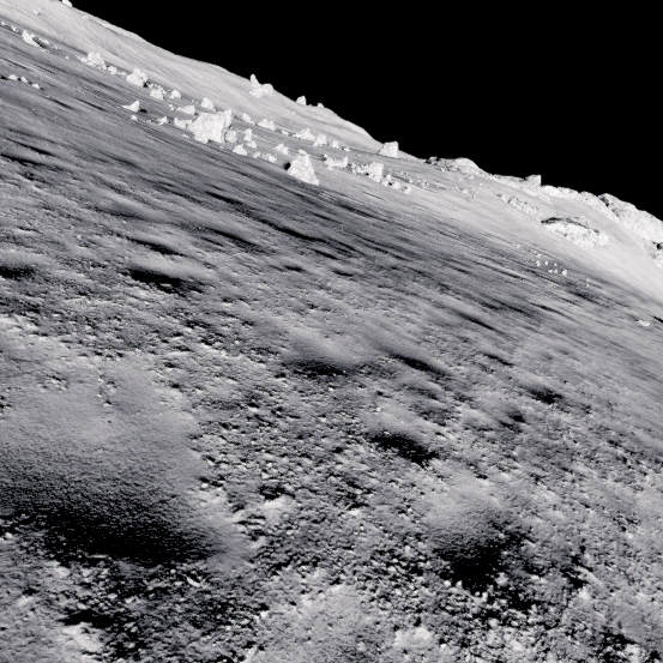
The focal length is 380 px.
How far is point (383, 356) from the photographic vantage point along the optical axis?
500 centimetres

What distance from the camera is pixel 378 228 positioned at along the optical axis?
1576 centimetres

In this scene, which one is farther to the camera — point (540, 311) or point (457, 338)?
point (540, 311)

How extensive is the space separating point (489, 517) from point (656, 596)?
4.60 ft

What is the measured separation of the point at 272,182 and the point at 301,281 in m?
10.7

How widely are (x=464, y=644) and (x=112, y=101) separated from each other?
931 inches

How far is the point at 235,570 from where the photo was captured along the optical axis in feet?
6.48

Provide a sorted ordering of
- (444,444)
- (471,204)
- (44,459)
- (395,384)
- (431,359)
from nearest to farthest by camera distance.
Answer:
(44,459) → (444,444) → (395,384) → (431,359) → (471,204)

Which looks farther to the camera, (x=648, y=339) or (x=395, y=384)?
(x=648, y=339)

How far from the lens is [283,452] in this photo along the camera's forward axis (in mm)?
2825

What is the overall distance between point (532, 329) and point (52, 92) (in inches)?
703

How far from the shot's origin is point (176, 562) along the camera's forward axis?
1.89m

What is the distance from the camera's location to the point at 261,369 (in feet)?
11.9

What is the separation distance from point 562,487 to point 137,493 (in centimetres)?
395

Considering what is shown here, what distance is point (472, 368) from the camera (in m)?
5.95

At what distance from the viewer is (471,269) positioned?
52.1ft

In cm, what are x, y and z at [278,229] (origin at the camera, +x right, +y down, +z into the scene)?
(-124, -238, 888)

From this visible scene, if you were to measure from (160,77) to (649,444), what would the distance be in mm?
87057

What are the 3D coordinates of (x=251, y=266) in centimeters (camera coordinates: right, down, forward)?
(-127, -102, 597)

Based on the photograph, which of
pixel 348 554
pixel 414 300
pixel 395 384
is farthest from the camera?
pixel 414 300

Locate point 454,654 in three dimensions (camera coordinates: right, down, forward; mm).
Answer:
(648, 1702, 2081)

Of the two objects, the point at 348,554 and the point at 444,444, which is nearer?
the point at 348,554

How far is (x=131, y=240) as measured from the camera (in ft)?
16.5
